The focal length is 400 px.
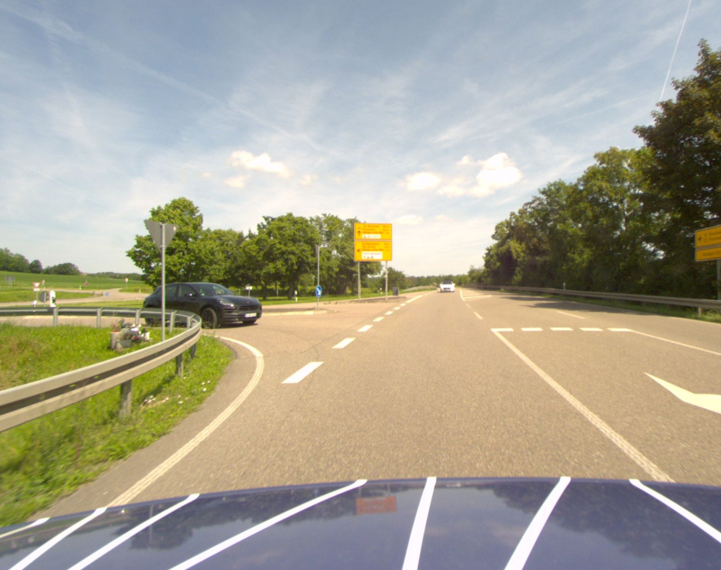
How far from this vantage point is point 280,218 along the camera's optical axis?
50.5 meters

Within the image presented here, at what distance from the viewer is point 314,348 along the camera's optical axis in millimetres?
10190

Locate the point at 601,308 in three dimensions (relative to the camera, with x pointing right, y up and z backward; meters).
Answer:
(12.85, -1.25, -19.15)

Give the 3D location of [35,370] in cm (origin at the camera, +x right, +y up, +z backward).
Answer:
(-804, -217, -1178)

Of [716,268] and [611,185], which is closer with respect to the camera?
[716,268]

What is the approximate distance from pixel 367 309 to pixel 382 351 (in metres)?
13.5

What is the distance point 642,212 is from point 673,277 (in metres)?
6.83

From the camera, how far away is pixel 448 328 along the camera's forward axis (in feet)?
40.6

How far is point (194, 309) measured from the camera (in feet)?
48.5

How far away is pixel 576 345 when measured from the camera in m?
8.41

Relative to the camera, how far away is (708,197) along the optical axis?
14.6 metres

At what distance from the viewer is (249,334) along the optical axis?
44.7 ft

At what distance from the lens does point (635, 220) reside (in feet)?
71.5

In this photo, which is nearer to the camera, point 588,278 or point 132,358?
point 132,358

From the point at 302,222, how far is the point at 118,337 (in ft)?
127

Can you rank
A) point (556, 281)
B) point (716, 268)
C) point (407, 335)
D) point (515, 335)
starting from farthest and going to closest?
point (556, 281) > point (716, 268) > point (407, 335) > point (515, 335)

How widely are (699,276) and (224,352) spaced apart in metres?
18.5

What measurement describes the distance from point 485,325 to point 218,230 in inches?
2445

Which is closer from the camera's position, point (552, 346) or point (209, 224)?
point (552, 346)

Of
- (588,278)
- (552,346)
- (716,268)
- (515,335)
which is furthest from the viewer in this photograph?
(588,278)

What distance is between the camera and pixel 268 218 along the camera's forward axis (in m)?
59.9

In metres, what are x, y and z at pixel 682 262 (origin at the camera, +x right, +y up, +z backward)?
(15.17, 1.04, -16.23)

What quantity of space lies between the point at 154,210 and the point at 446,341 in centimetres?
5200
